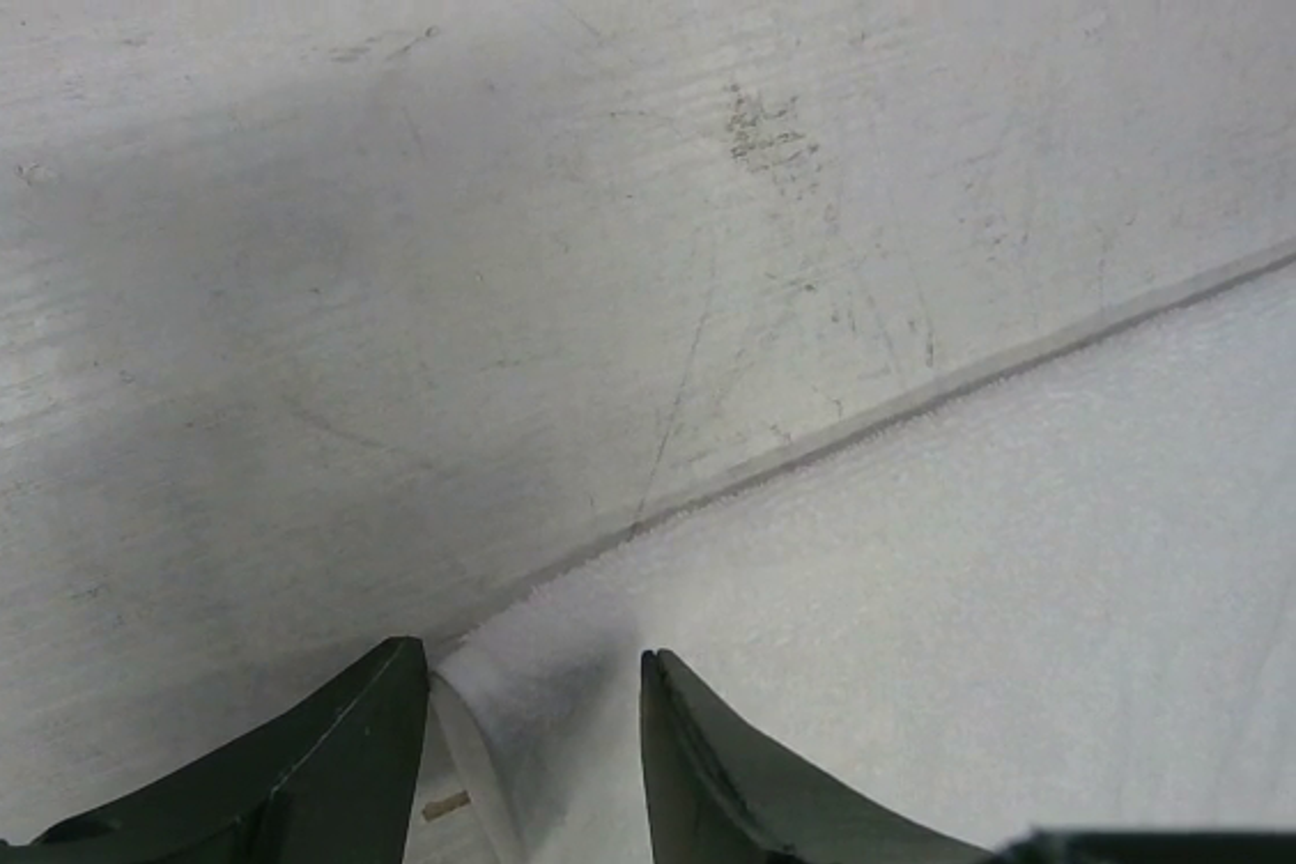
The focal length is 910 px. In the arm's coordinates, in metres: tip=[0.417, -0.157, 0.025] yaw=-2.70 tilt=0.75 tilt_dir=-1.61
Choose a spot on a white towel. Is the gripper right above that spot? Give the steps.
White towel: at (1009, 614)
Where the gripper would land: (516, 655)
Gap right in the picture ≈ 0.122 m
Gap up in the picture ≈ -0.008 m (measured in the arm's xy plane; from this camera angle, the point appears above the landing spot)
Picture right, in the arm's axes = (cos(yaw), sin(yaw)) = (cos(-2.70), sin(-2.70)) = (-0.904, -0.427)
Picture up, in the arm's axes = (-sin(yaw), cos(yaw)) = (0.427, -0.904)
Move = gap right × picture right + gap up × picture up = 0.122 × (-0.904, -0.427) + (-0.008) × (0.427, -0.904) = (-0.114, -0.045) m
Target = tip + move = (0.417, -0.157) + (-0.114, -0.045) = (0.303, -0.202) m
Length of the move = √((-0.114)² + (-0.045)²) = 0.123 m
Lined up (within 0.02 m)? 0.123 ≥ 0.02, so no
